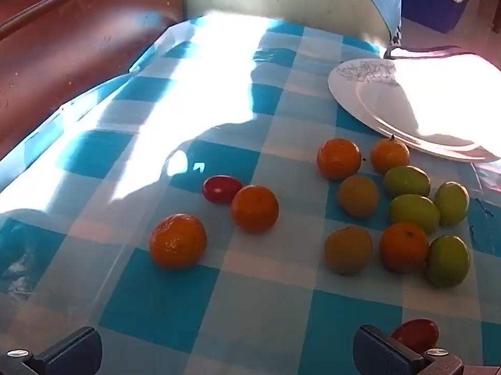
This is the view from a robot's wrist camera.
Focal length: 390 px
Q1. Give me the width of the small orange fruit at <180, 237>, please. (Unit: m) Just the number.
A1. 0.033

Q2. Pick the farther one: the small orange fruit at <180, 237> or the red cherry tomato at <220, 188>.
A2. red cherry tomato

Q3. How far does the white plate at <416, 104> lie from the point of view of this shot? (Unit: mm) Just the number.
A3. 354

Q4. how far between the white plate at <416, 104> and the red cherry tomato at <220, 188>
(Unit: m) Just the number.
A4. 0.248

